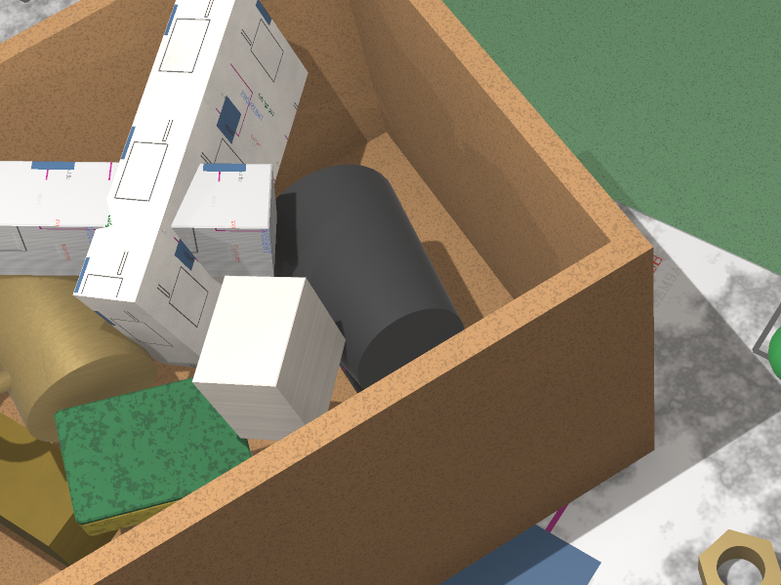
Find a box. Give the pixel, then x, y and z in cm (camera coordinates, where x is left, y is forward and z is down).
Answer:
[181, 125], at (10.3, 66.9, -8.2)

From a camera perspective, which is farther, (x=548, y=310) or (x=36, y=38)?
(x=36, y=38)

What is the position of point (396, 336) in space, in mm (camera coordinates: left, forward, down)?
(-3, 672, 22)

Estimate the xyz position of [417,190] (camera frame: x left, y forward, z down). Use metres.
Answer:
(-0.018, 0.889, -0.067)

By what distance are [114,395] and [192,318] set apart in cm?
6.7

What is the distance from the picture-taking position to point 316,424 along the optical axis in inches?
22.55

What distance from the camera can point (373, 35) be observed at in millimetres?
797

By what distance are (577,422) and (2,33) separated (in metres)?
0.578

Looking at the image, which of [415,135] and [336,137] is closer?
[415,135]

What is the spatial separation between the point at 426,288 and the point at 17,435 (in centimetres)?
26.9

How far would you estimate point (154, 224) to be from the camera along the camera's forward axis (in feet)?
2.129

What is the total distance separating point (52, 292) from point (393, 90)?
25.0 centimetres

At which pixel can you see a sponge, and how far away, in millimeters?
(143, 453), 675 millimeters

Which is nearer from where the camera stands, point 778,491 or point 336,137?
point 778,491

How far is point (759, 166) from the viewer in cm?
195.2

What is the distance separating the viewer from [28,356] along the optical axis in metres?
0.682

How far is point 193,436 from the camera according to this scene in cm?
67.9

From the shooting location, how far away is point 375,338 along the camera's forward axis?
0.665 meters

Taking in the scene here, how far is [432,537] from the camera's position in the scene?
70.2 cm
